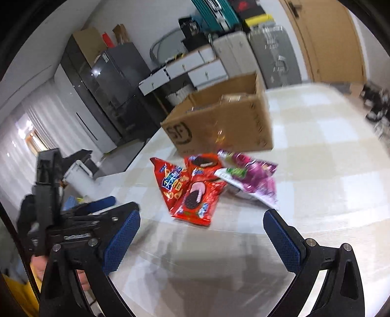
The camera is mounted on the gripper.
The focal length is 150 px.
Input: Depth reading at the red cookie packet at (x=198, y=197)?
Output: 201 millimetres
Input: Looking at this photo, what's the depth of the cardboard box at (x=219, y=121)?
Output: 218 millimetres
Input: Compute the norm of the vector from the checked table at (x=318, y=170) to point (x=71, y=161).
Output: 2016 millimetres
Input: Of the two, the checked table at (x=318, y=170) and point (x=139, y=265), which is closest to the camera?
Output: the checked table at (x=318, y=170)
